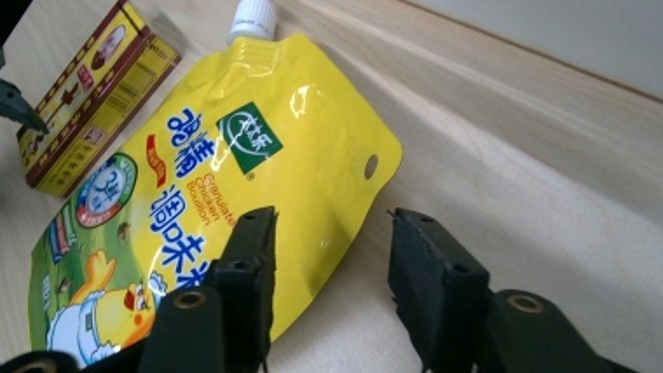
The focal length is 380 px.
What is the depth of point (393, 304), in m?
0.12
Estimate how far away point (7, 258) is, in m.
0.26
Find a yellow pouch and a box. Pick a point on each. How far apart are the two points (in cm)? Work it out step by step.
Yellow pouch: pixel (264, 135), depth ≈ 15.0 cm
Box: pixel (123, 63), depth ≈ 21.1 cm
Offset across the image ≈ 9.9 cm
Depth offset = 21.1 − 15.0 = 6.1 cm
Distance = √(offset across the image² + depth offset²) = √(9.9² + 6.1²) = 11.6 cm
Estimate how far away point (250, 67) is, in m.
0.17
